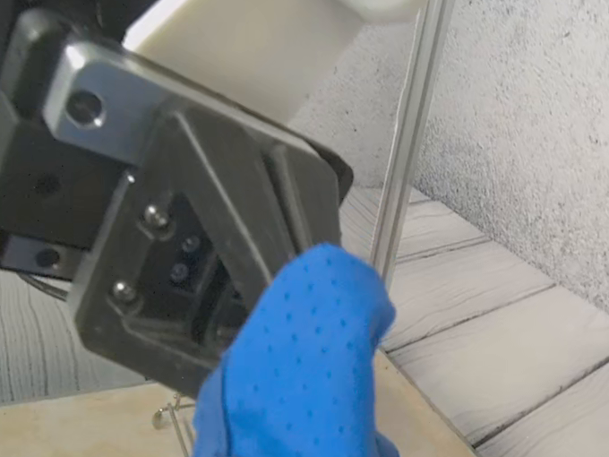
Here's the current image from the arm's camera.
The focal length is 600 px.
Prompt: Need depth of point x=57, y=386 from the camera.
[A] 79.0 inches
[B] 31.0 inches
[C] 49.5 inches
[D] 126.2 inches
Response: [B]

Prompt: Please report the distance between the lens and point x=176, y=169.
[A] 15.5 inches
[B] 5.9 inches
[C] 9.6 inches
Response: [B]

Prompt: Is point x=292, y=238 further back in the scene than point x=458, y=226?
[A] No
[B] Yes
Response: [A]

